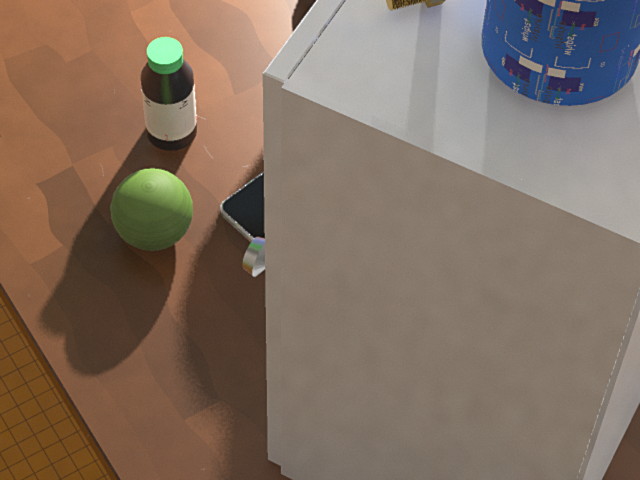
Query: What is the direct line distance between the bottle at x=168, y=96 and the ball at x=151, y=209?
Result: approx. 0.11 metres
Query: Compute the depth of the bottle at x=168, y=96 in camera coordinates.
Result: approx. 1.42 metres
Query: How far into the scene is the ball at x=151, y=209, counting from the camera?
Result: approx. 1.37 metres
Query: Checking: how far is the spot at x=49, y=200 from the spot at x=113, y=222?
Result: approx. 0.09 metres
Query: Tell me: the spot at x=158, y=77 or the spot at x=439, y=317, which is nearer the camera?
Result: the spot at x=439, y=317
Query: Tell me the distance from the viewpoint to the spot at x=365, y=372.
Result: approx. 1.11 metres
